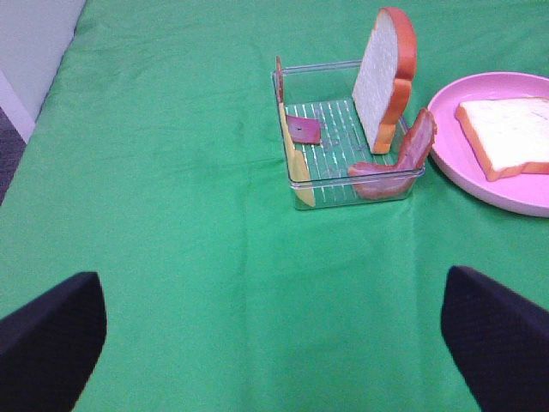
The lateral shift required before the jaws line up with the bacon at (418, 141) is 5.7 inches right.
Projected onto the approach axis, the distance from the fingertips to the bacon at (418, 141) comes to 11.8 inches.
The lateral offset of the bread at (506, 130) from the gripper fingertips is 10.3 inches right.
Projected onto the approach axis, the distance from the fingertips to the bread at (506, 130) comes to 13.9 inches.
